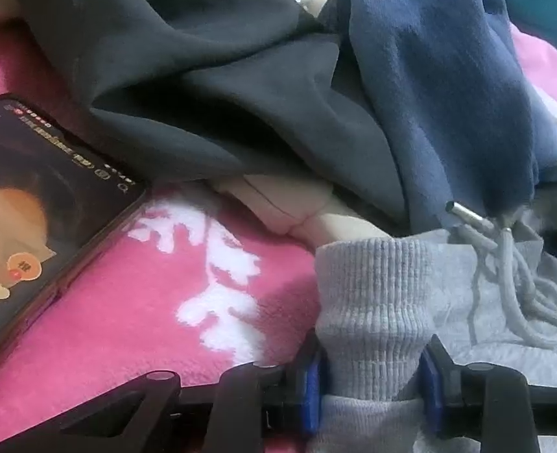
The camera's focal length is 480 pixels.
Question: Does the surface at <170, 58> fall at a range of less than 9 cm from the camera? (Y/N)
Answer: N

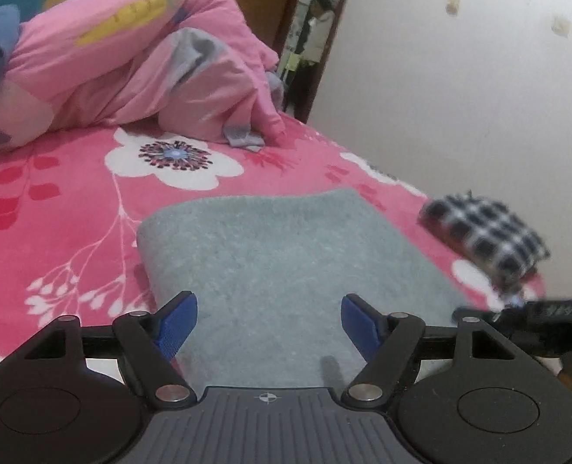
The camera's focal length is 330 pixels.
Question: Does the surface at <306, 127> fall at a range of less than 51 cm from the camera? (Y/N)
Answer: N

